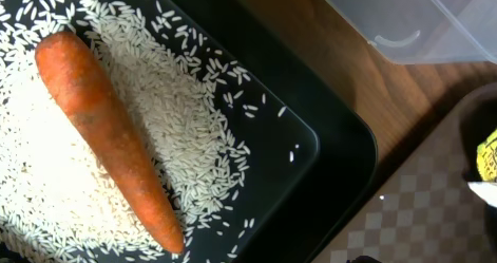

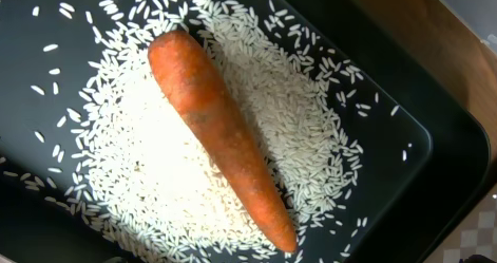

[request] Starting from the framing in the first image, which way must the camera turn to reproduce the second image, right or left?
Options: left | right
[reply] left
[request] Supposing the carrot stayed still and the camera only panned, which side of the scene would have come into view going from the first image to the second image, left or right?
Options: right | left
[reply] left
